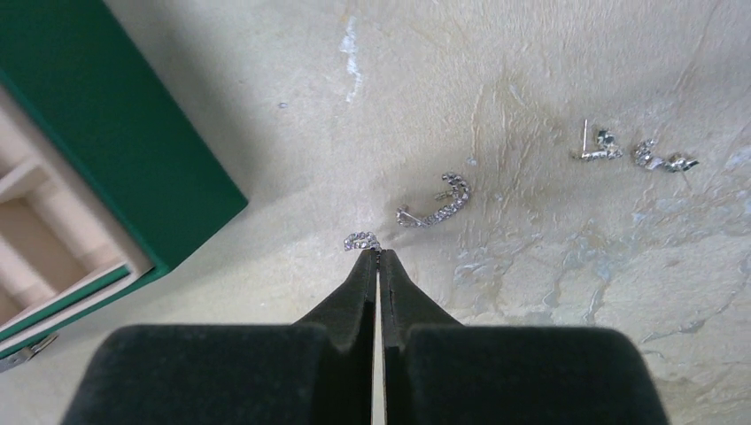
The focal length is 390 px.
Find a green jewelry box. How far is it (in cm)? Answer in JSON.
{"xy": [120, 194], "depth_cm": 12.3}
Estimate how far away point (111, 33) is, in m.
0.147
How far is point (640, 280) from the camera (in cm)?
16.4
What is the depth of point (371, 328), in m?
0.077
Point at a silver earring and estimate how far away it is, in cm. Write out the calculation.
Location: (679, 163)
Edge pixels: (635, 148), (685, 170)
Span in pixels = sqrt((685 - 635)^2 + (170 - 148)^2) = 55 px
Real span ≈ 2.0 cm
Distance = focal length * real span / span in pixels = 390 * 2.0 / 55 = 14.2 cm
